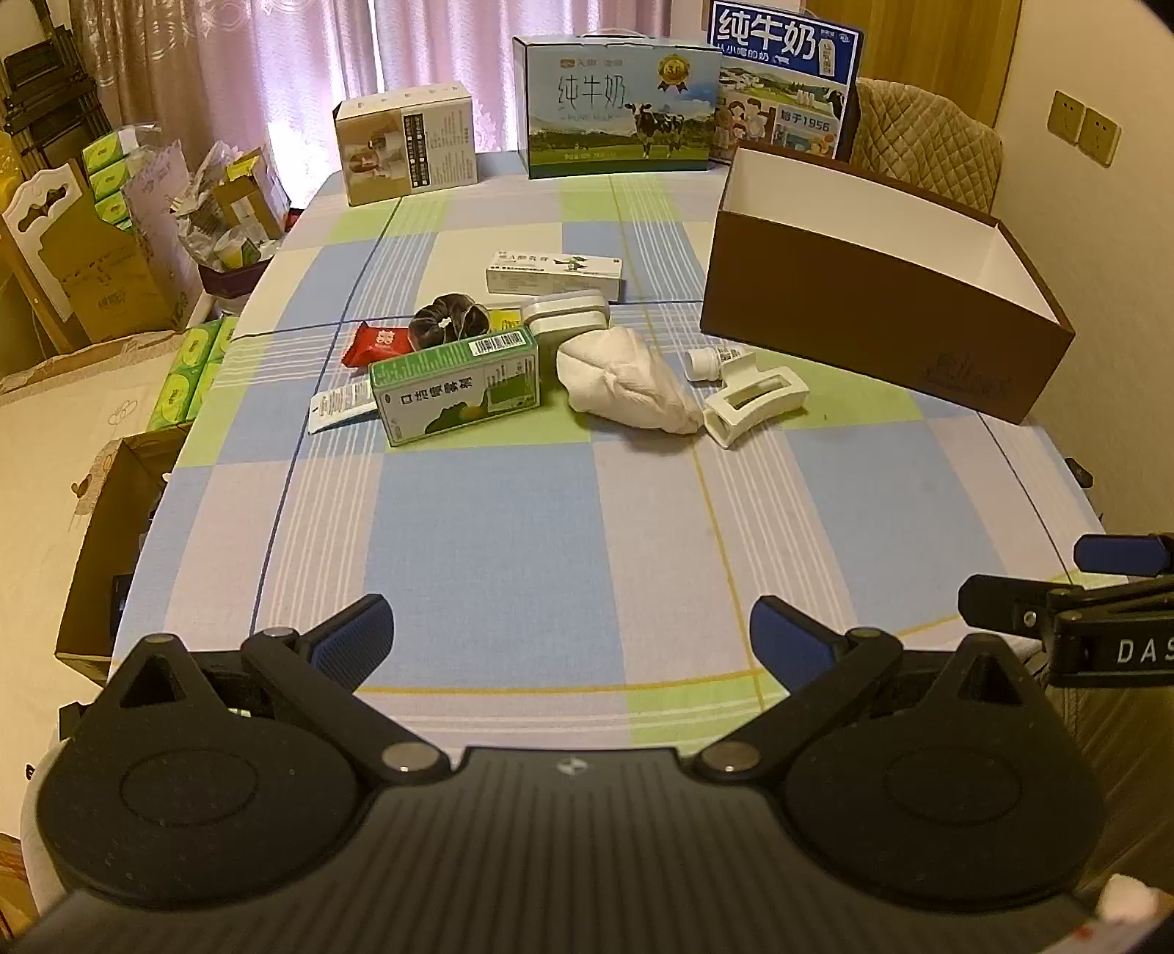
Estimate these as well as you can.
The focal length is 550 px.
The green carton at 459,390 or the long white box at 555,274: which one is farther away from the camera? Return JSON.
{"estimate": "long white box"}
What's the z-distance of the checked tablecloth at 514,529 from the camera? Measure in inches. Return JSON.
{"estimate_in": 13.3}
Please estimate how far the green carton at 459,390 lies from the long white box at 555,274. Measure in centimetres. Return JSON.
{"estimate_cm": 18.3}
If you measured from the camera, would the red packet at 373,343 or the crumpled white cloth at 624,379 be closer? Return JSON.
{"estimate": "crumpled white cloth"}
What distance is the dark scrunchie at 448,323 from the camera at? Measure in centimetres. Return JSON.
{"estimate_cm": 42.0}
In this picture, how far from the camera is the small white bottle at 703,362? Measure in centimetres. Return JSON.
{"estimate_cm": 41.0}
